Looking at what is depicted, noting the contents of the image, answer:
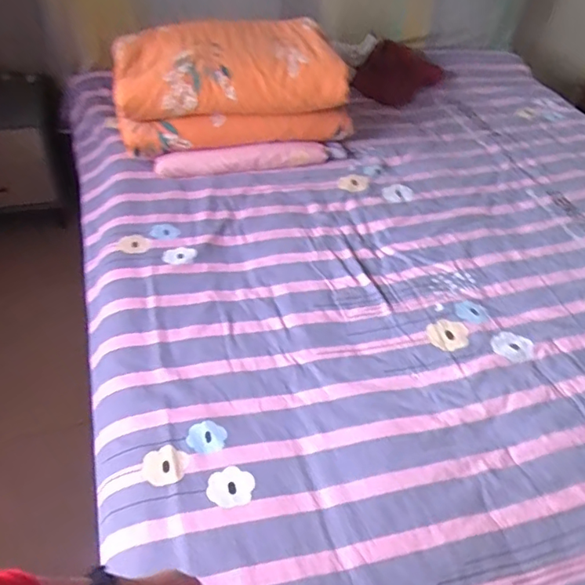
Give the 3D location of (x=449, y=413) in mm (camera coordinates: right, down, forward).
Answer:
(289, 223, 988)

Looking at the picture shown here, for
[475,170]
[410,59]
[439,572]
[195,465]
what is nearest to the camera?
[439,572]

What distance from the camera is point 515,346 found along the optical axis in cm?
109.0

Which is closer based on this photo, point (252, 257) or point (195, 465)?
point (195, 465)

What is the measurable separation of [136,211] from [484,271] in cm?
83.1

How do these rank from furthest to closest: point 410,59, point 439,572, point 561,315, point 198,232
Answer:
point 410,59
point 198,232
point 561,315
point 439,572

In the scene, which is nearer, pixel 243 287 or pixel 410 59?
pixel 243 287

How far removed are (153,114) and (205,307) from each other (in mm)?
494

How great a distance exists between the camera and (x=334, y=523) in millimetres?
833

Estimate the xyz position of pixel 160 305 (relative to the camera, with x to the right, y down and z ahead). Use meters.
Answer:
(-0.275, 0.027, 1.119)

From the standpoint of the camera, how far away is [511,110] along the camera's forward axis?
5.709 ft

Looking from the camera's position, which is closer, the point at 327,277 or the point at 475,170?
the point at 327,277

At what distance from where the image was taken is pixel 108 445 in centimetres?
91.9

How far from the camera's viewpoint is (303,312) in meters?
1.14

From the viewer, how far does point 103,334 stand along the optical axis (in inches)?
44.09

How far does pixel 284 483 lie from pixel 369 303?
44.1 centimetres

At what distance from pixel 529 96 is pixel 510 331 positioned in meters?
1.07

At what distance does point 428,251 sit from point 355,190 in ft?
0.87

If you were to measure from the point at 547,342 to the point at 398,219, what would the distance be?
46.6 centimetres

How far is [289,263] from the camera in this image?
1.24 meters

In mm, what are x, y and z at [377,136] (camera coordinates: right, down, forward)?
(249, -457, 1573)

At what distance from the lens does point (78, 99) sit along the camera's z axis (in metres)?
1.56

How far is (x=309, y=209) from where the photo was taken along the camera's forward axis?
138.4 cm
